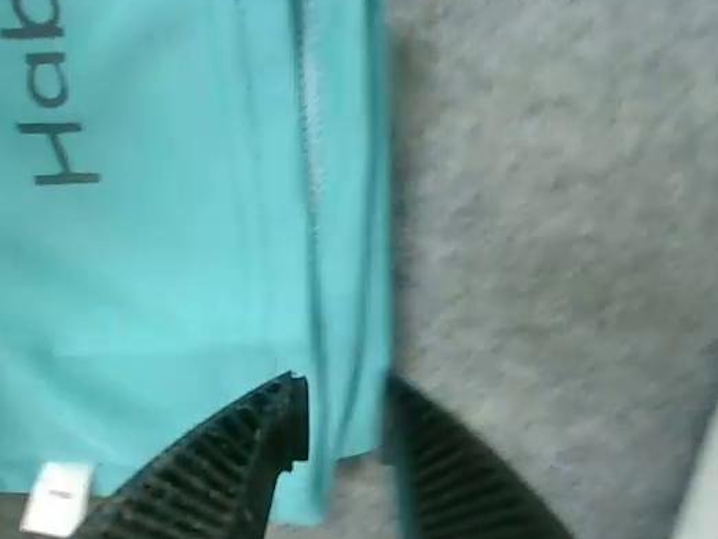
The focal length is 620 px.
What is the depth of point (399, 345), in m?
0.177
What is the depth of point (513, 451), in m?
0.181
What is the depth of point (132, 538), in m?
0.086
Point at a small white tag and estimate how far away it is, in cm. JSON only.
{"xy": [54, 499], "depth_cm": 19.2}
